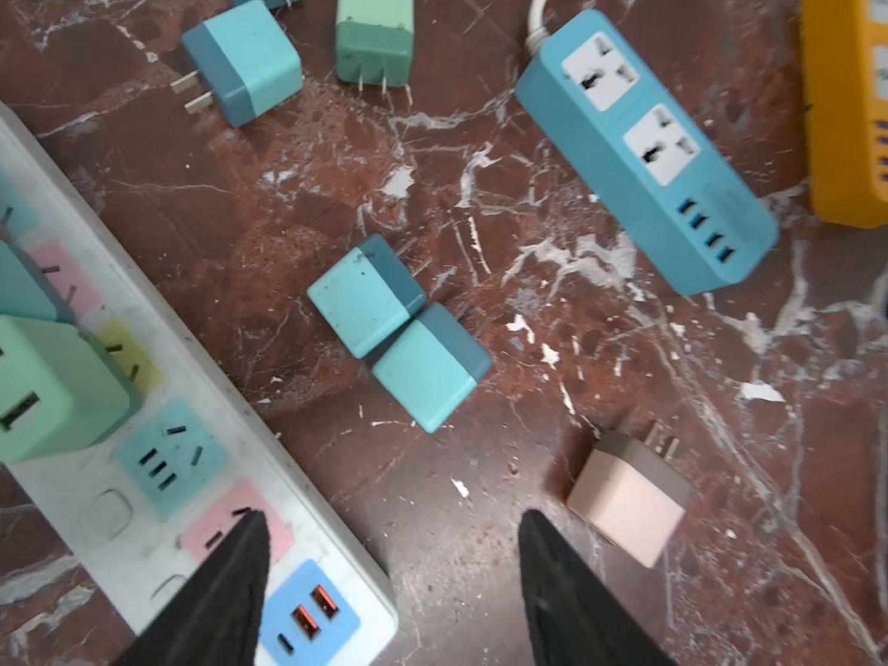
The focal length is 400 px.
Physically, the blue power strip at [693, 216] is about 15.9 cm in length.
Seen from the camera, the blue power strip at [693, 216] lies at a depth of 21.5 cm.
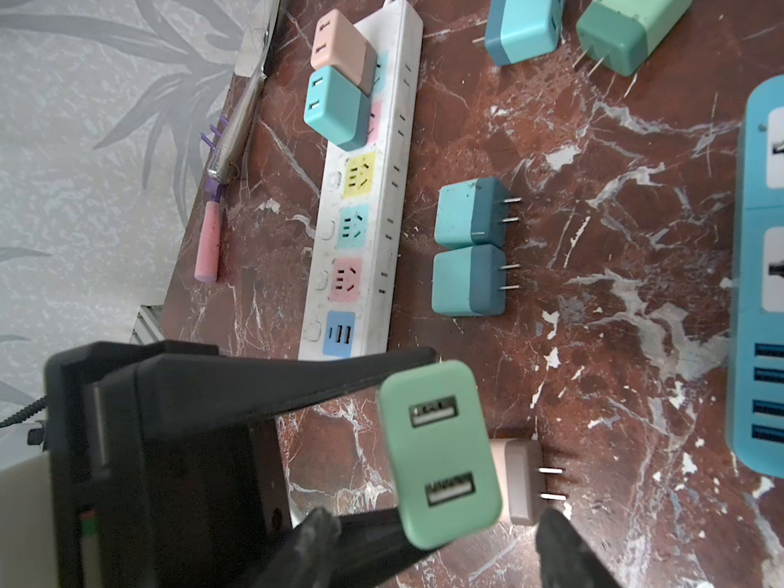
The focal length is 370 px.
Seen from the camera, the teal plug at [335, 101] lies at a depth of 28.4 cm.
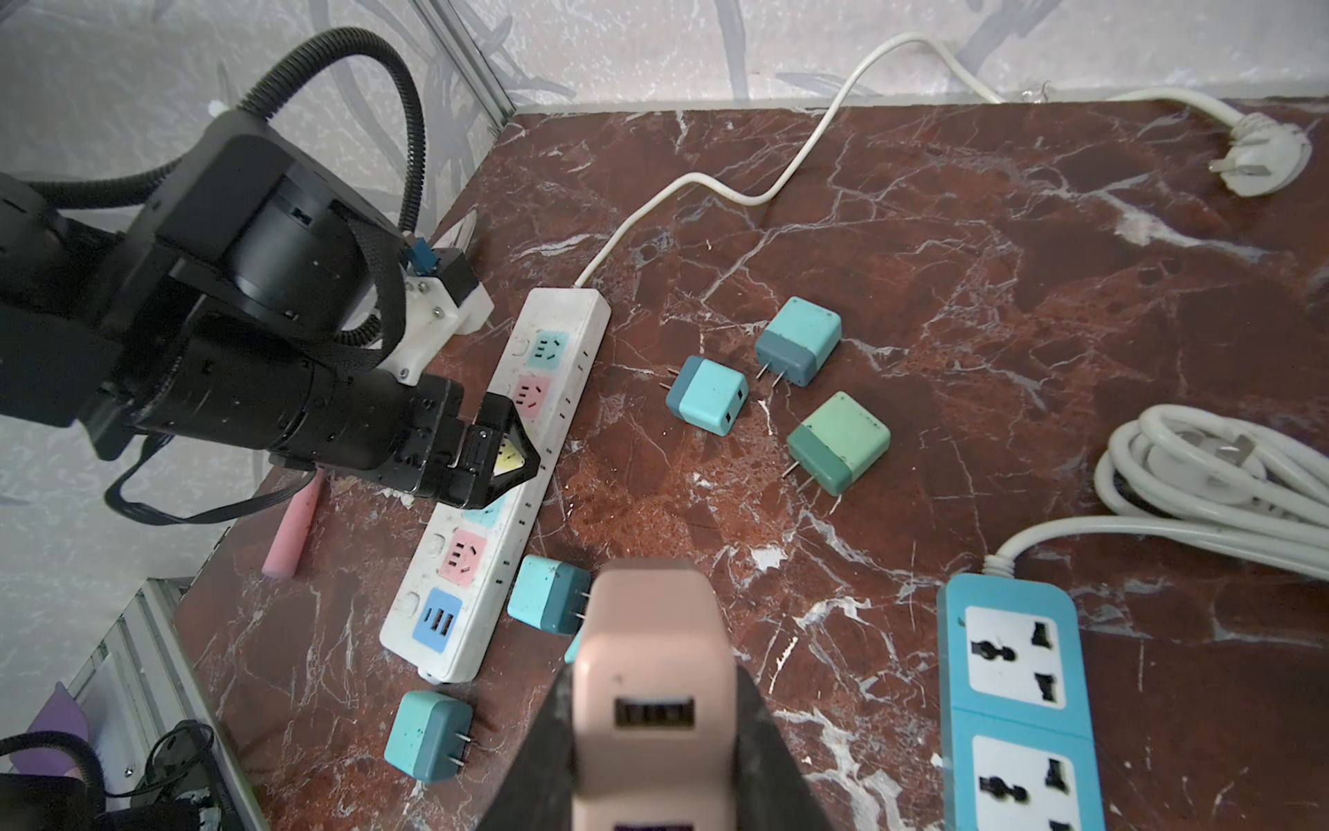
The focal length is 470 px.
Seen from the camera, the blue socket block at [708, 393] lies at a depth of 32.5 cm.
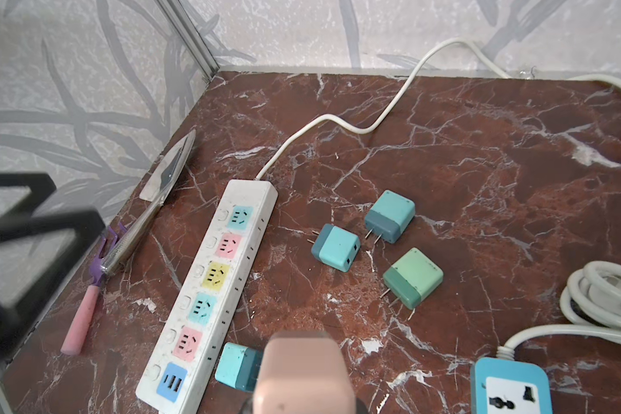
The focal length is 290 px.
Seen from the camera, the blue socket block at [335, 248] lies at a depth of 34.5 cm.
